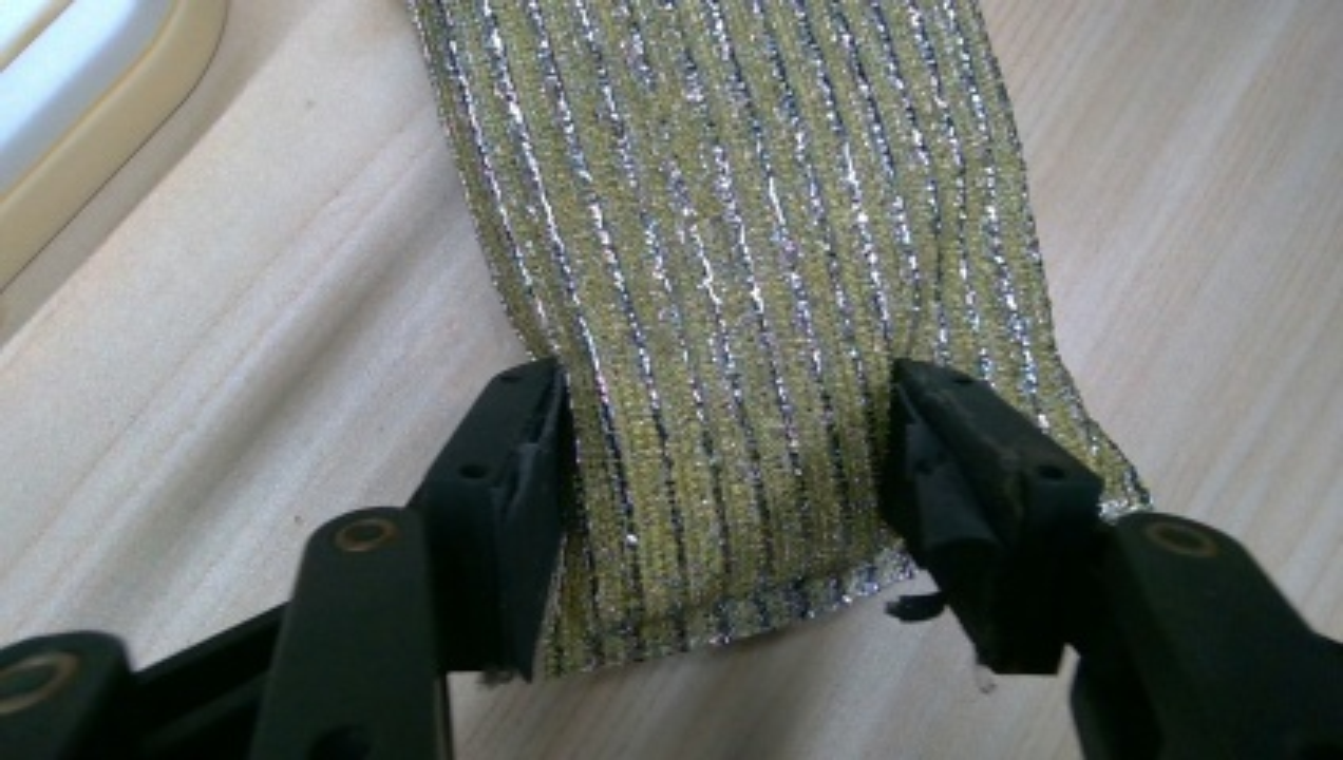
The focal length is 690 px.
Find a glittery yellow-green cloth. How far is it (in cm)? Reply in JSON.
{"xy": [742, 172], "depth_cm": 9.2}
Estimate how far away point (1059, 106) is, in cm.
12.8
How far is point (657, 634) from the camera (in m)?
0.092
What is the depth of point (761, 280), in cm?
9.1
